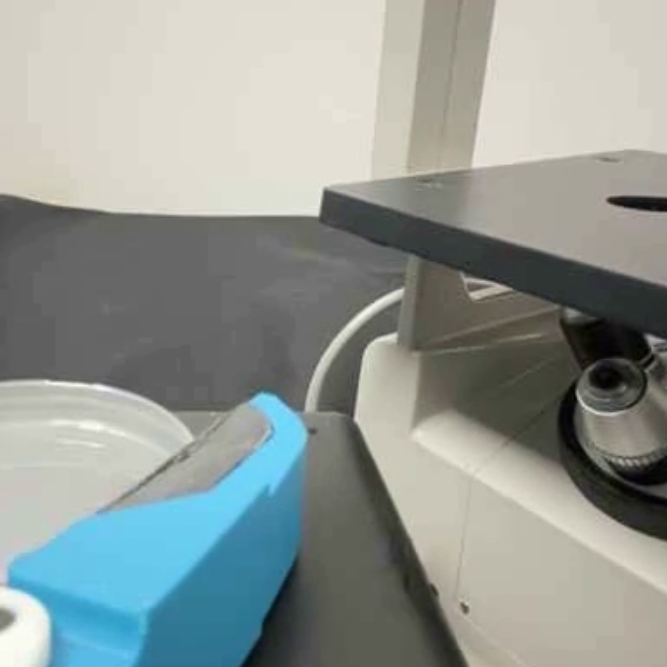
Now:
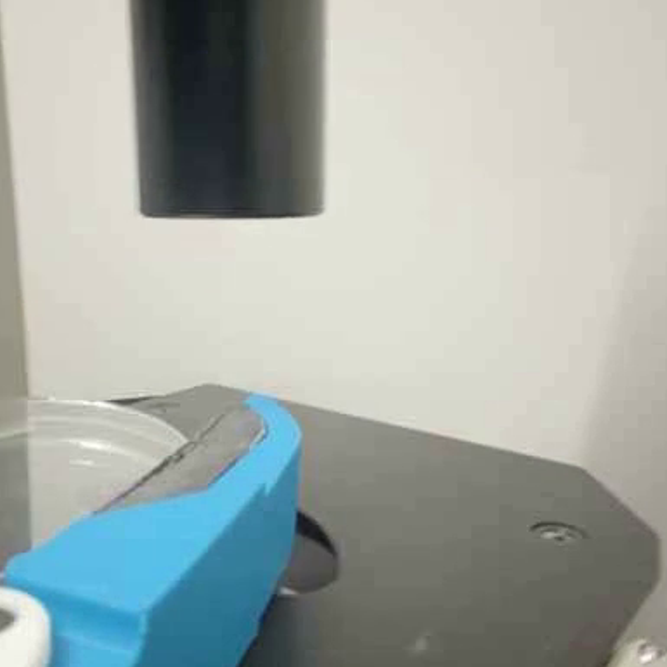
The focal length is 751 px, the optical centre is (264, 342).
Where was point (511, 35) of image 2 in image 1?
out of view
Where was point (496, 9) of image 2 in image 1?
out of view
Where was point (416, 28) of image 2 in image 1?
out of view
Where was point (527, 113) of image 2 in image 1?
out of view
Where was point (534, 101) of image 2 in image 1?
out of view
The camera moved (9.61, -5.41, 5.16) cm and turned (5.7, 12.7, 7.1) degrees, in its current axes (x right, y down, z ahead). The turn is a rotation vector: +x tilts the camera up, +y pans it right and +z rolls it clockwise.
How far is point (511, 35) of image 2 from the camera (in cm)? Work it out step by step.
Same point in image 1: out of view, so can't triangulate
Estimated depth ≈ 47.5 cm
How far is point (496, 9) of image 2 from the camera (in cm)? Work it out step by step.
Same point in image 1: out of view, so can't triangulate
Estimated depth ≈ 47.6 cm
